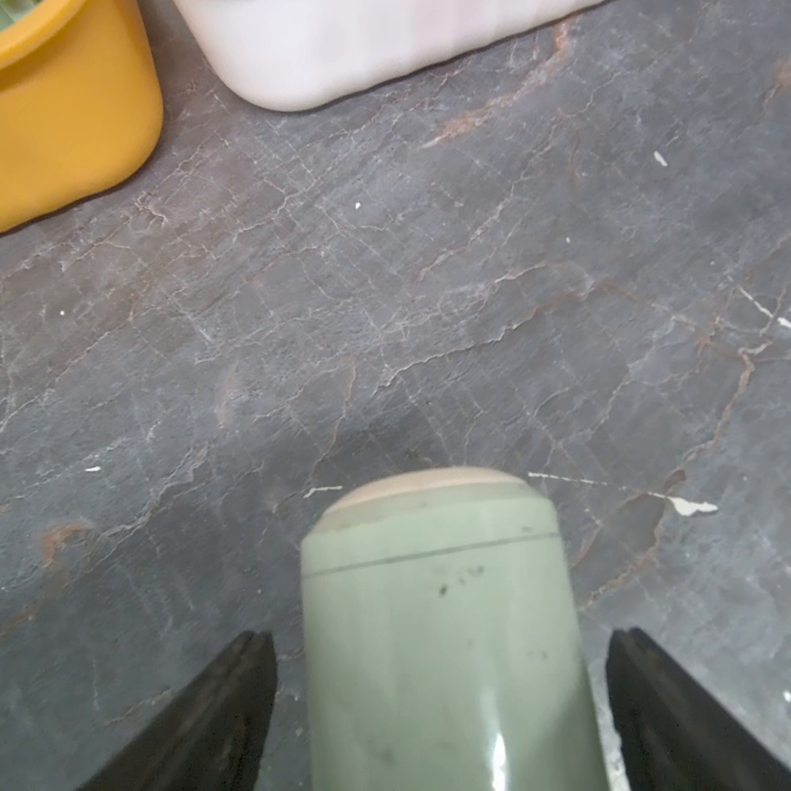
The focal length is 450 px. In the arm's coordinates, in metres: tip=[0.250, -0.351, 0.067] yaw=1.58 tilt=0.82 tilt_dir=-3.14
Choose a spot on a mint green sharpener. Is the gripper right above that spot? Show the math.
Mint green sharpener: at (449, 678)
Going straight down, the gripper lands at: (438, 648)
Gap right in the image: about 0.002 m
Gap up in the image: about 0.000 m
Image right, in the arm's axes = (cos(yaw), sin(yaw)) = (cos(1.58), sin(1.58)) = (-0.009, 1.000)
Image up, in the arm's axes = (-sin(yaw), cos(yaw)) = (-1.000, -0.009)
Move = gap right * image right + gap up * image up = 0.002 * (-0.009, 1.000) + 0.000 * (-1.000, -0.009) = (0.000, 0.002) m
Target = tip + move = (0.250, -0.351) + (0.000, 0.002) = (0.250, -0.349) m
Distance to move = sqrt(0.000^2 + 0.002^2) = 0.002 m
Lined up (within 0.02 m)? 0.002 < 0.02, so yes
